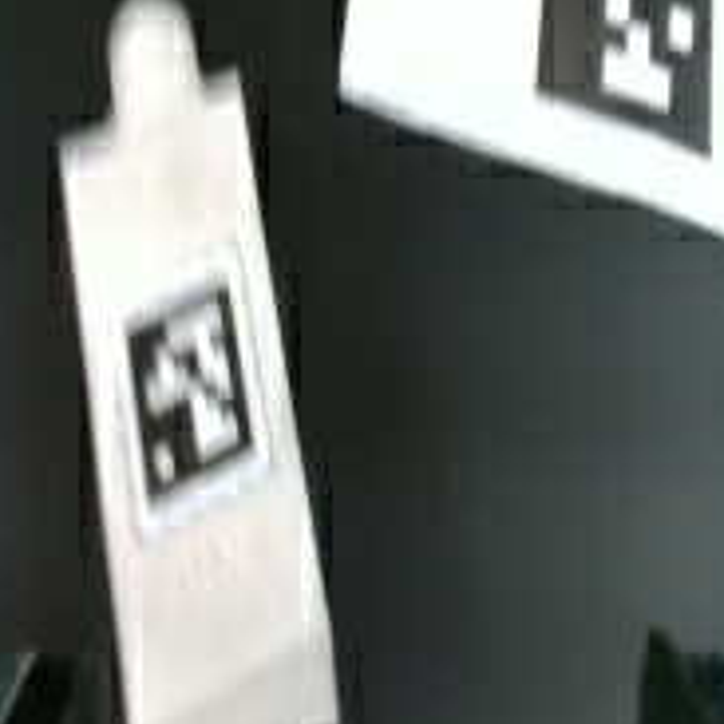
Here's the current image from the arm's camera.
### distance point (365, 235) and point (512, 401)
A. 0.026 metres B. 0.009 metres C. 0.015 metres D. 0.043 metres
D

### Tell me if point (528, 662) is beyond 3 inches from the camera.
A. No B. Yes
B

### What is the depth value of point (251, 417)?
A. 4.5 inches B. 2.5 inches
A

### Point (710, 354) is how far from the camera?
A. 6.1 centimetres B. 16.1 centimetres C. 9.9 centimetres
B

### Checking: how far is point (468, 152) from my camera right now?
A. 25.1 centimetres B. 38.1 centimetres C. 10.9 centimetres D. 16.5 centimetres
D

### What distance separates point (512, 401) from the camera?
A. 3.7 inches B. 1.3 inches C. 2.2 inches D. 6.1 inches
D

